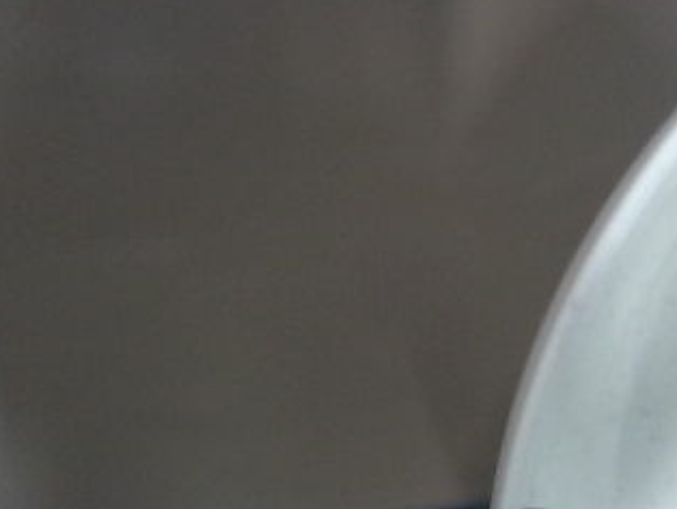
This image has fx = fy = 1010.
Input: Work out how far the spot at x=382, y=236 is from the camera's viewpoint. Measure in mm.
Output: 206 millimetres
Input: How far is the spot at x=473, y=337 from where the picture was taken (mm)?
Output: 215 millimetres
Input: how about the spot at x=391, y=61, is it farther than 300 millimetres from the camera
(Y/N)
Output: N
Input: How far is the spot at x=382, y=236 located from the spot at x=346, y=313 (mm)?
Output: 17 millimetres
